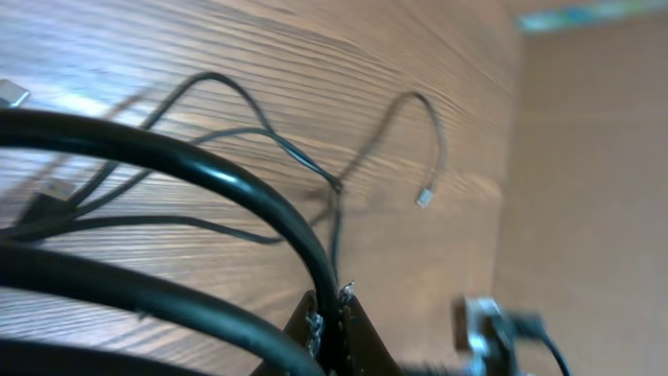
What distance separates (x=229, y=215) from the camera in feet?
0.999

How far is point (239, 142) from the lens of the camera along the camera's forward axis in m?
0.304

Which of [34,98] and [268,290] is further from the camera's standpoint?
[268,290]

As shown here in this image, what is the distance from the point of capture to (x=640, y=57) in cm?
66.9

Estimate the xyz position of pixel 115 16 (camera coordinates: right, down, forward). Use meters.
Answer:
(-0.148, -0.117, 0.227)

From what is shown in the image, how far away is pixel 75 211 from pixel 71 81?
8.4cm

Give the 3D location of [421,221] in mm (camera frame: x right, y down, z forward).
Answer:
(141, 54, 557)

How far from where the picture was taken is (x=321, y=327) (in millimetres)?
79

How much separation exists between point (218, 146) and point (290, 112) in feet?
0.281

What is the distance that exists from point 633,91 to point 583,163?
16.2 centimetres

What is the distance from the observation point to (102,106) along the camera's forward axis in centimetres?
22.7

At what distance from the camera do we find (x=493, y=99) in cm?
72.8

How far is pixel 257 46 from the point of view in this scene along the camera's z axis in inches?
12.06

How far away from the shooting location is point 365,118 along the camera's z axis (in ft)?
1.402

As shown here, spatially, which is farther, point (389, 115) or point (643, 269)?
point (643, 269)

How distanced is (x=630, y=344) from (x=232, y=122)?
0.828 meters

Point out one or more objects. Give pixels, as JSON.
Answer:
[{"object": "cables", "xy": [336, 187]}]

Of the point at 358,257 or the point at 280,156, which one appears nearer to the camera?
the point at 280,156
